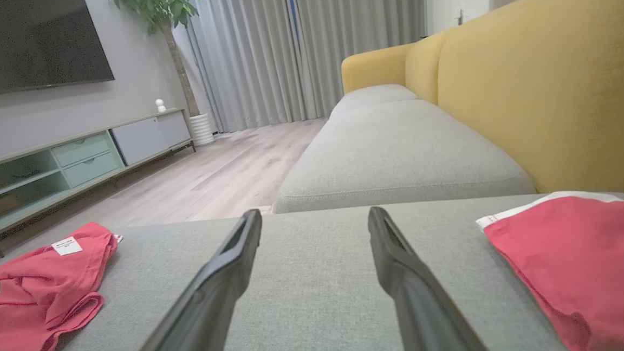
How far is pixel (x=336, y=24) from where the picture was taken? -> roughly 3325 mm
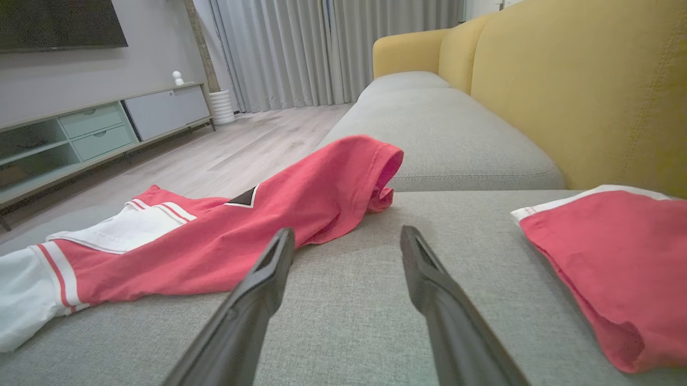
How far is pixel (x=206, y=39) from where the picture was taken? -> roughly 3150 mm
